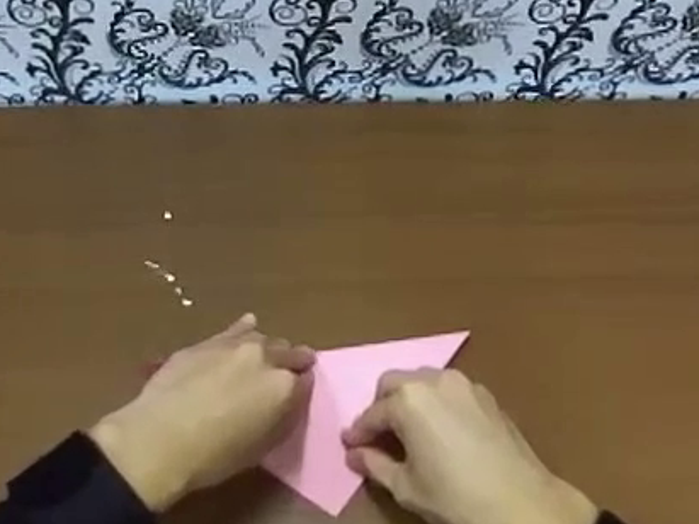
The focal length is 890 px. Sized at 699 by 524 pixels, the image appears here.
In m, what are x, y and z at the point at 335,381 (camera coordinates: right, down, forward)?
(-0.011, 0.090, 0.667)

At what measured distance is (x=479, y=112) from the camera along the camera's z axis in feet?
3.014

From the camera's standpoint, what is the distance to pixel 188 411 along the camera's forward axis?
509 mm

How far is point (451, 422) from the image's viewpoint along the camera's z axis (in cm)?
53.8

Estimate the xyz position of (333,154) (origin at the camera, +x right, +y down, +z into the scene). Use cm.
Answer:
(-1.6, -10.2, 85.8)

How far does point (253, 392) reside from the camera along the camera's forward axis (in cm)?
53.6

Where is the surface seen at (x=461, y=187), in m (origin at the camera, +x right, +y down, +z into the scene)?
(0.103, -0.068, 0.847)

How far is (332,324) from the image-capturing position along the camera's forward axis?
0.712 metres

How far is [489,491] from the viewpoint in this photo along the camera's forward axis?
51.4 centimetres

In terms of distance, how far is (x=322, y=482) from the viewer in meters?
0.612

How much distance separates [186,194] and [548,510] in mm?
432

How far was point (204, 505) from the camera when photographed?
595 mm

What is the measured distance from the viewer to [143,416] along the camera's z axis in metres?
0.501
